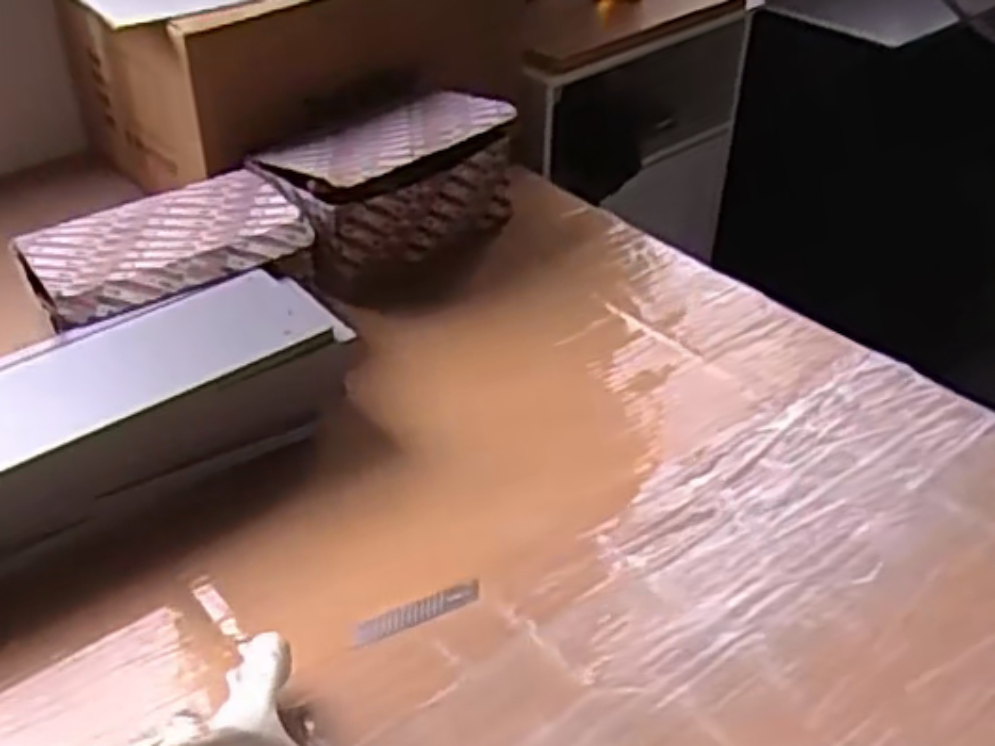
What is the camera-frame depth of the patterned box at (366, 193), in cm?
109.7
